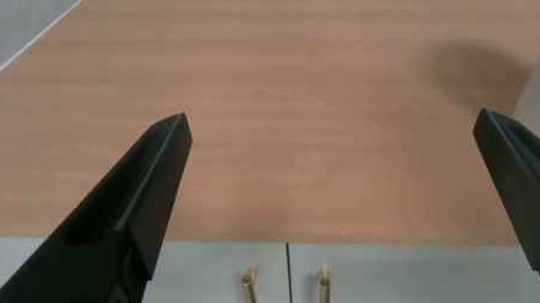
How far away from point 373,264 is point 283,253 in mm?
80

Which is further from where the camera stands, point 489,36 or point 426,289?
point 489,36

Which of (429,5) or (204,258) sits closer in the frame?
(204,258)

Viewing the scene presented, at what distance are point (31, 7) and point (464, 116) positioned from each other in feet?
2.11

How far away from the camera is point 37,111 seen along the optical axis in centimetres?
46.1

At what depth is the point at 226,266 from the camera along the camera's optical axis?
1.152 feet

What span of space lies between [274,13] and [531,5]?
46.5 cm

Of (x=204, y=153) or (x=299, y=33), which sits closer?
(x=204, y=153)

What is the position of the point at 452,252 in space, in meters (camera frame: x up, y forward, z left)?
(-0.082, 0.303, -0.148)

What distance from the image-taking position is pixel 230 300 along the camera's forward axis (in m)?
0.40

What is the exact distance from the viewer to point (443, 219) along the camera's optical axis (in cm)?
31.2

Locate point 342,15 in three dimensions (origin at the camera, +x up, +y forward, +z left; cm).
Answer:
(23.0, 64.3, -12.3)

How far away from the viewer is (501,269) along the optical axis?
13.01 inches

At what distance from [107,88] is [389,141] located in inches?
13.53

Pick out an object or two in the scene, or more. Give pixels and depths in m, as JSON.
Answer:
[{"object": "cabinet doors", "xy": [282, 291], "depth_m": 0.387}]

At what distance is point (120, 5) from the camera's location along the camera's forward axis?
705 millimetres

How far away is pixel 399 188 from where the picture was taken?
0.34 metres

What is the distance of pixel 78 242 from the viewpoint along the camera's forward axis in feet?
0.28
